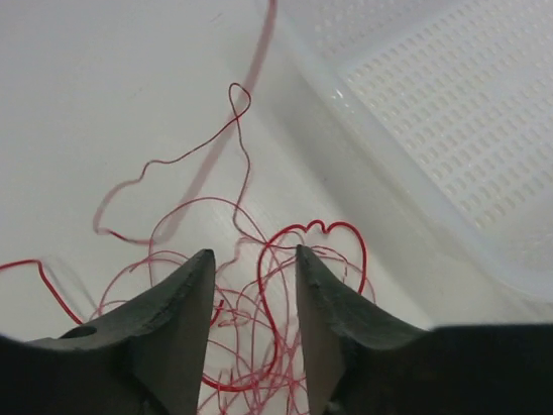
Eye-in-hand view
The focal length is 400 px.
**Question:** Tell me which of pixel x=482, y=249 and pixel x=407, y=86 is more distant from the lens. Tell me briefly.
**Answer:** It's pixel x=407, y=86.

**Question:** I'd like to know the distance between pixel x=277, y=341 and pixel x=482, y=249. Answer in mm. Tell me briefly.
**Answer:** Best guess: 150 millimeters.

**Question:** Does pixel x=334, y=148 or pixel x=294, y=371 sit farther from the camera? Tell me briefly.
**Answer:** I'd go with pixel x=334, y=148.

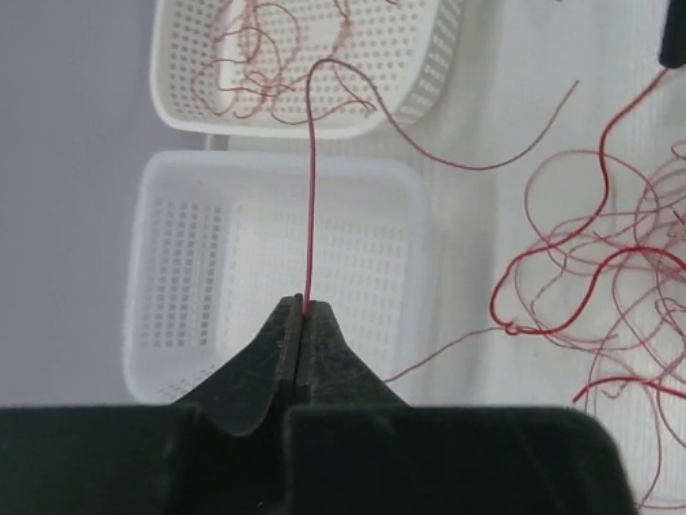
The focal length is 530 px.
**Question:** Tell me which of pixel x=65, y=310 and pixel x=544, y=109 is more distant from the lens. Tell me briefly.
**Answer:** It's pixel x=65, y=310.

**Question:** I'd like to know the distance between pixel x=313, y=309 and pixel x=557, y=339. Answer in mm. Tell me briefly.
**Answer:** Best guess: 318 millimeters.

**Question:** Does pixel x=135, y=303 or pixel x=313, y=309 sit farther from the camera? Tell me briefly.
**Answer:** I'd go with pixel x=135, y=303.

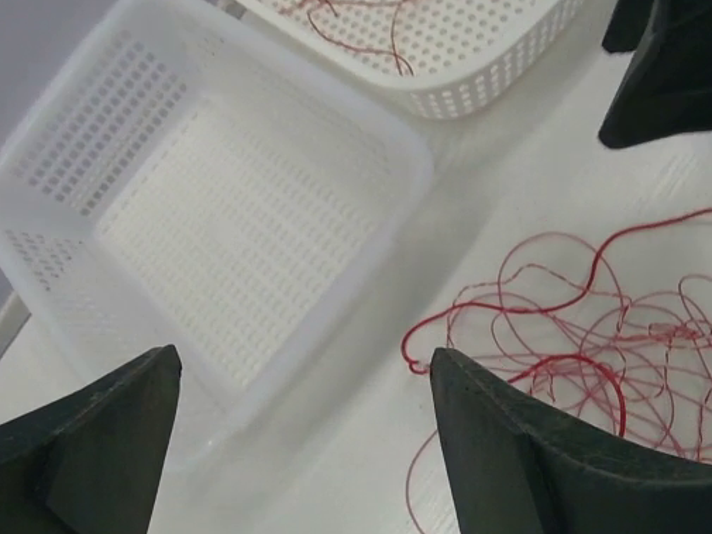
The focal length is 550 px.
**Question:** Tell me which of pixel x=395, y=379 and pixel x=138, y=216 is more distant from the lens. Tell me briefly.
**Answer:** It's pixel x=138, y=216.

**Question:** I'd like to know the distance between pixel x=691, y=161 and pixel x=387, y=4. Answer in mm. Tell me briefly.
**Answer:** Best guess: 279 millimeters.

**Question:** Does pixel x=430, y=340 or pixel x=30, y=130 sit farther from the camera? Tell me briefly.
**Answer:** I'd go with pixel x=30, y=130.

